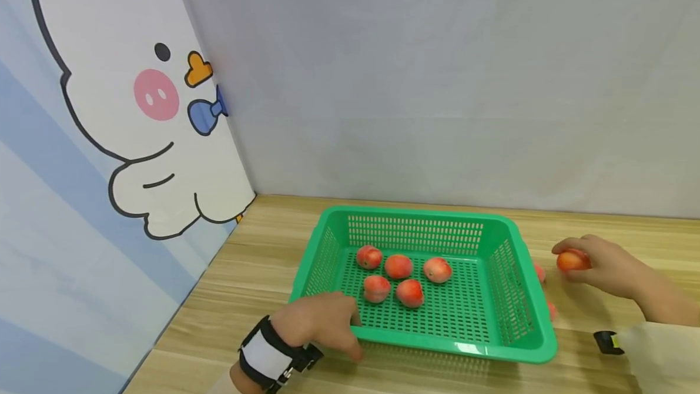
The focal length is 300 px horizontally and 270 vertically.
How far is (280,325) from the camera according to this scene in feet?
1.13

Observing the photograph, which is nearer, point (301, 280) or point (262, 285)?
point (301, 280)

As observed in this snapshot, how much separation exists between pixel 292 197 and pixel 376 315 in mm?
419

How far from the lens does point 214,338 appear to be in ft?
1.66

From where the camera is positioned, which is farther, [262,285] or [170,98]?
[262,285]

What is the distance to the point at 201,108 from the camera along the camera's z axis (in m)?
0.57

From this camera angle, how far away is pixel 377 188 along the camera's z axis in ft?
2.41

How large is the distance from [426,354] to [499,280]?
0.18 m

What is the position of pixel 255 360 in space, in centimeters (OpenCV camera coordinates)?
(-10.4, 19.8, 32.5)

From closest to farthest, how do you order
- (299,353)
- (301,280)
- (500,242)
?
(299,353) → (301,280) → (500,242)

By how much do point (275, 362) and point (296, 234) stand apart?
1.284ft

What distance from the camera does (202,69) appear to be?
22.18 inches

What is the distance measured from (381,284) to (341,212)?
0.544ft

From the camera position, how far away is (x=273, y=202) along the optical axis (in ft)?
2.60

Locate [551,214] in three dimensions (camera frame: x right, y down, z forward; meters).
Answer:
(0.434, 0.042, 0.653)

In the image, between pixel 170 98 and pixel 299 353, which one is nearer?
pixel 299 353

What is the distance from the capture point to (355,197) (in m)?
0.76

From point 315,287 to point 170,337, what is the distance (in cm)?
27.2

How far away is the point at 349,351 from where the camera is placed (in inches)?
14.65

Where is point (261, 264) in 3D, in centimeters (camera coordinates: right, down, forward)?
(-18.8, 15.9, 62.7)

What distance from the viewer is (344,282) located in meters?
0.57

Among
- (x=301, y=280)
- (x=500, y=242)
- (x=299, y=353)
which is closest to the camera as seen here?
(x=299, y=353)

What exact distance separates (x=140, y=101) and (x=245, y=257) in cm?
37.7
